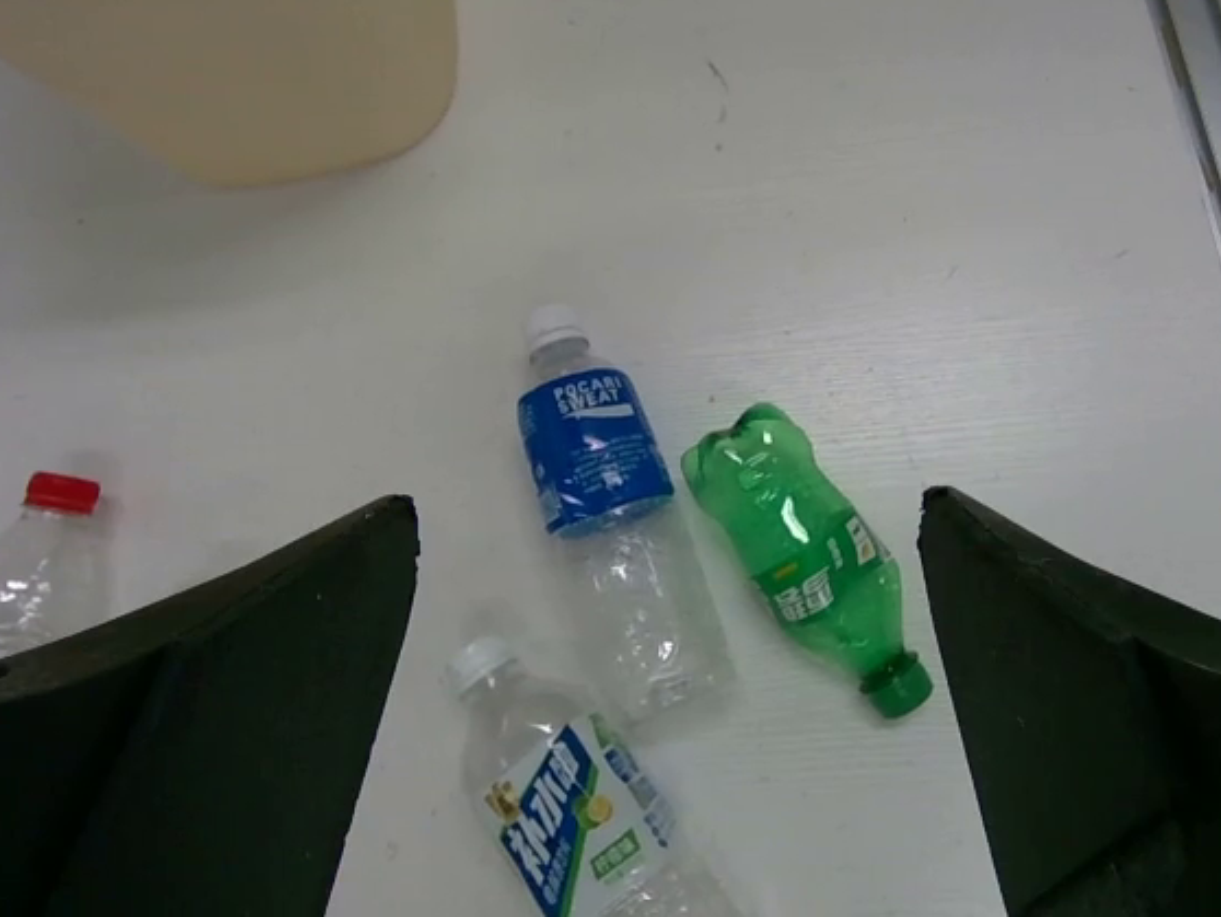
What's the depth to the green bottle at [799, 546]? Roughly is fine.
0.39 meters
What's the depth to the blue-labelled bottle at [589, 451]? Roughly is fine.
0.41 meters
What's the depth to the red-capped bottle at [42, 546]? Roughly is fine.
0.45 meters
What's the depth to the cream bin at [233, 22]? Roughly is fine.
0.39 meters
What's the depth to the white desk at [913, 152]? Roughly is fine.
0.50 meters
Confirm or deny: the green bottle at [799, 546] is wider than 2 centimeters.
yes
